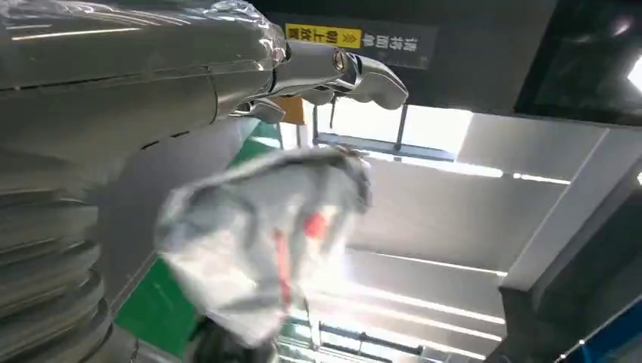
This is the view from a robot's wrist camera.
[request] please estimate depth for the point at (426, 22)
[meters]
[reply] 0.357 m
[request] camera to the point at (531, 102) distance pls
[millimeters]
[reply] 383 mm
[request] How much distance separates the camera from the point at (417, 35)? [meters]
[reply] 0.367 m
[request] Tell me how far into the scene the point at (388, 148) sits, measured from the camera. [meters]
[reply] 2.549 m
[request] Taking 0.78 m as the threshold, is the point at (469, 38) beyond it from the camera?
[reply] nope
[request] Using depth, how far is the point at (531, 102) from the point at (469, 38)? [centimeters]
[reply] 10.9 cm
